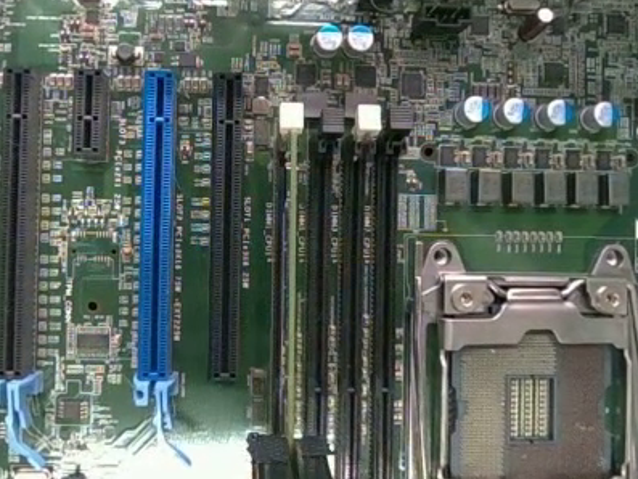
Tell me the distance from the viewpoint to the surface at column 593, row 103. (in cm) Number only. -> 21.1
How far into the scene is the surface at column 212, row 82, counting from the camera? (in cm) Number only. -> 18.6
What's the camera depth reading for the surface at column 167, row 116? (in cm) Number only. -> 18.4
How much is the distance from the surface at column 344, row 356 to the surface at column 212, row 82? (in cm) Number only. -> 9.2
Say the depth of the surface at column 376, row 389. (in cm) Number only. -> 19.9
Guess how far the surface at column 344, row 356 is from the lens. (in cm) Number only. -> 19.8
